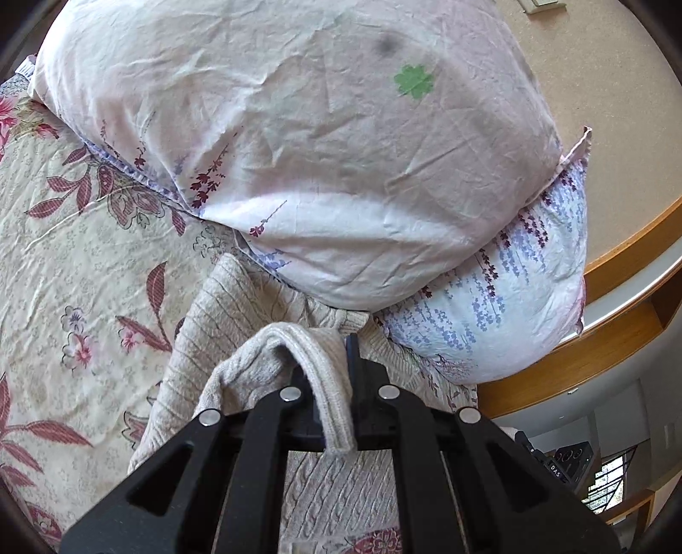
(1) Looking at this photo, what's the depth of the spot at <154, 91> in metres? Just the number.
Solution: 0.095
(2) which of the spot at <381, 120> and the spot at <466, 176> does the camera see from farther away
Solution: spot at <466, 176>
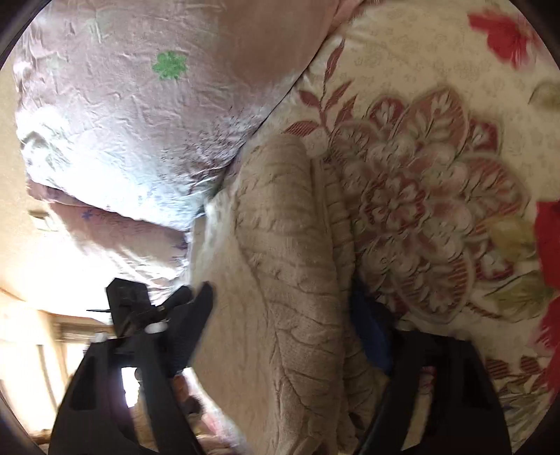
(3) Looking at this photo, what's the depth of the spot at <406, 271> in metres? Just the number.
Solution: 0.087
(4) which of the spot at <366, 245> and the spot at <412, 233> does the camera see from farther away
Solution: spot at <366, 245>
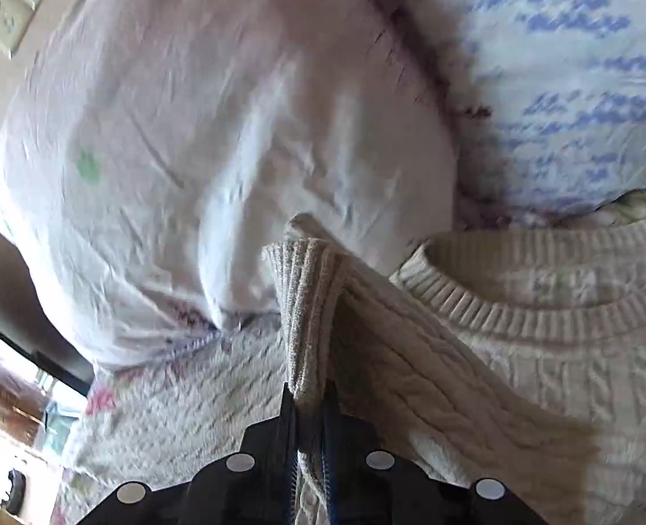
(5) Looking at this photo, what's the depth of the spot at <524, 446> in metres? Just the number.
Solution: 0.127
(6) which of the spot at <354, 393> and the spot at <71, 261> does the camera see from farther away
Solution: spot at <71, 261>
